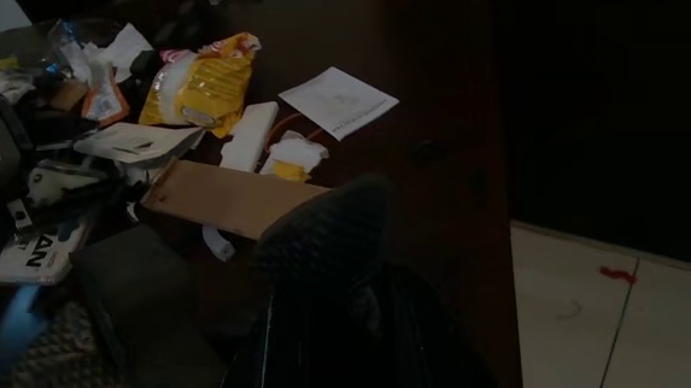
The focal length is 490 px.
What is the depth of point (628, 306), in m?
0.90
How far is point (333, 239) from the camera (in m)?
0.09
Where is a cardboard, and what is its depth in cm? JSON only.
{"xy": [228, 199], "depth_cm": 29.2}
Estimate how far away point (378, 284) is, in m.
0.10
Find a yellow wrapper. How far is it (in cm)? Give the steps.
Pixel: (210, 99)
Edge pixels: (199, 124), (243, 33)
Size in pixels = √((243 - 199)² + (124 - 33)²) = 101 px
Physical size ≈ 7.8 cm
Distance = focal length × physical size / size in pixels = 490 × 7.8 / 101 = 37.8 cm
